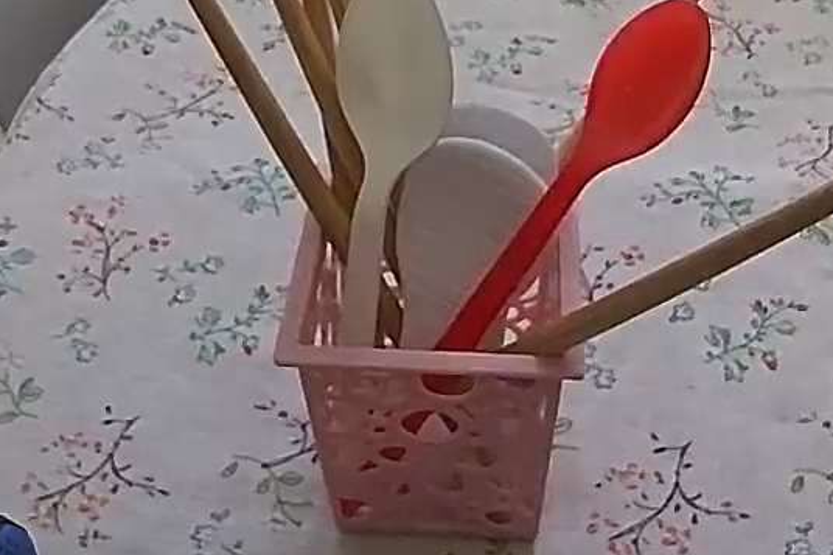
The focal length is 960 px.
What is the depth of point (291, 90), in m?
0.490
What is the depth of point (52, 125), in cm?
44.7
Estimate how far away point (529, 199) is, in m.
0.255
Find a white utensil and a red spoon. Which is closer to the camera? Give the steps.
White utensil: at (465, 193), depth ≈ 26.1 cm
Red spoon: at (647, 81), depth ≈ 23.3 cm
Compare the depths: 23.3 < 26.1
Answer: red spoon
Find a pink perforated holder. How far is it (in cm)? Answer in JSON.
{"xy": [421, 439], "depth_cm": 26.6}
